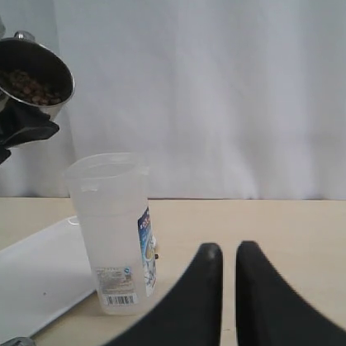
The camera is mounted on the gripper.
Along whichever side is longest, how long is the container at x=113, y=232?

The estimated length of the container at x=113, y=232 is 17.6 cm.

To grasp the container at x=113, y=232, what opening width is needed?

To grasp the container at x=113, y=232, the gripper must open about 6.8 cm.

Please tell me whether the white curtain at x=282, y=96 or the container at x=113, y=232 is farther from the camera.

In this photo, of the white curtain at x=282, y=96 and the container at x=113, y=232, the more distant one is the white curtain.

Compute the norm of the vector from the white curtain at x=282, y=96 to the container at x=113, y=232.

A string stretched from the white curtain at x=282, y=96 to the container at x=113, y=232 would measure 36.6 cm.

